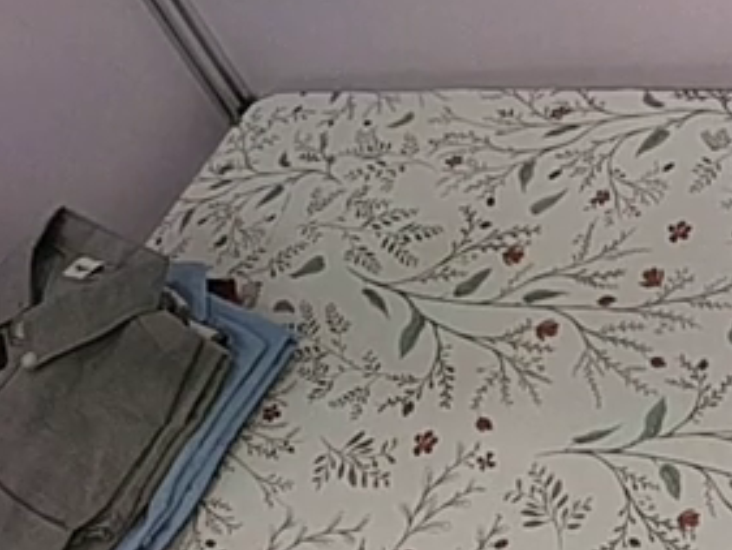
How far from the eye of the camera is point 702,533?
0.42m

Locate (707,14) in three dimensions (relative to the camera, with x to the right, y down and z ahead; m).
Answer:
(0.244, -0.185, 0.584)

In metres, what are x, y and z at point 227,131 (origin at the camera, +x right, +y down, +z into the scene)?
(-0.157, -0.159, 0.988)

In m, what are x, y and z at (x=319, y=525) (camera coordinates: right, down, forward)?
(-0.031, 0.155, 0.540)

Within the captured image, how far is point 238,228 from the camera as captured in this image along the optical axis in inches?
30.90

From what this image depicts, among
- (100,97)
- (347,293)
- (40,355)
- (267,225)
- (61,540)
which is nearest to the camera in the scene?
(61,540)

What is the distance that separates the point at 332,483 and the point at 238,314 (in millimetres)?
155

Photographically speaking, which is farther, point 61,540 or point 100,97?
point 100,97

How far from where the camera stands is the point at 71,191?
83.3cm

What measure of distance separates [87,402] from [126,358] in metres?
0.04

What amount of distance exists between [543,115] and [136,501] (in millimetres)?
423

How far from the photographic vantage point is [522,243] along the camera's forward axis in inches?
24.08

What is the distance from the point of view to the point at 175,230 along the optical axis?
829 millimetres

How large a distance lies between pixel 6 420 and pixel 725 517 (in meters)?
0.46

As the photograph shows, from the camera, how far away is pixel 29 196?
2.611 feet

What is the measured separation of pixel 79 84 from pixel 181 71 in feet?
0.43

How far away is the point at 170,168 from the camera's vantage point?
3.047 ft

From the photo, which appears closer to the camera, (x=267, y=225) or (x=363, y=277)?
(x=363, y=277)

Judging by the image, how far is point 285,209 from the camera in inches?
30.31

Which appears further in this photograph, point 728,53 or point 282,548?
point 728,53

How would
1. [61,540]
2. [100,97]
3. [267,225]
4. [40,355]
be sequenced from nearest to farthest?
[61,540] < [40,355] < [267,225] < [100,97]

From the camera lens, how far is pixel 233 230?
0.78 meters

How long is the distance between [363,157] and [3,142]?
33.2 centimetres
